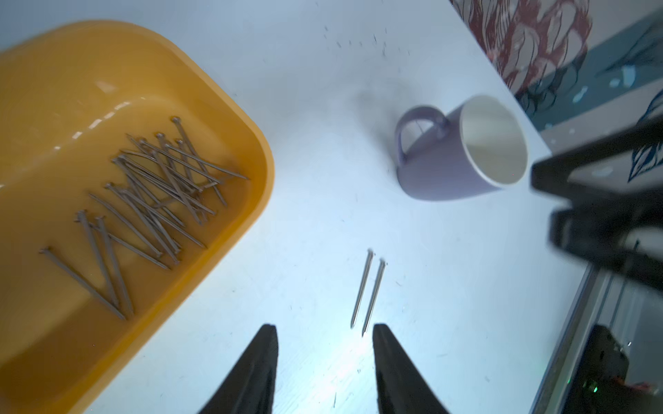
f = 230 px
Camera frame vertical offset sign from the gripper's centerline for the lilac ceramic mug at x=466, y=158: Up.
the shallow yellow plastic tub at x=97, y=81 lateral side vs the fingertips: Left.
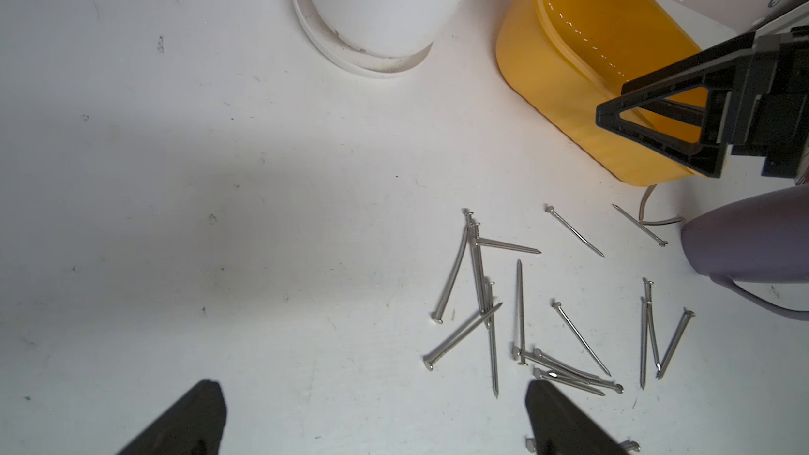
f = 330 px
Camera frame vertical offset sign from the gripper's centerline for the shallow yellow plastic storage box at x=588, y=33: Up.
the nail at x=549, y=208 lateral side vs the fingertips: Right.
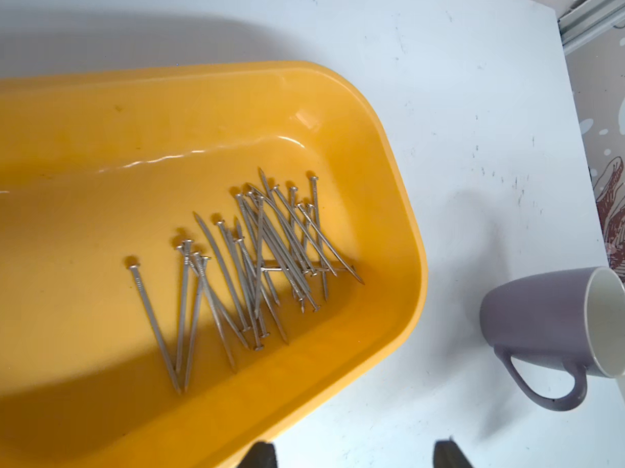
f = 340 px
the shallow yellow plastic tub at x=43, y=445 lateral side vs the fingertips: Left.
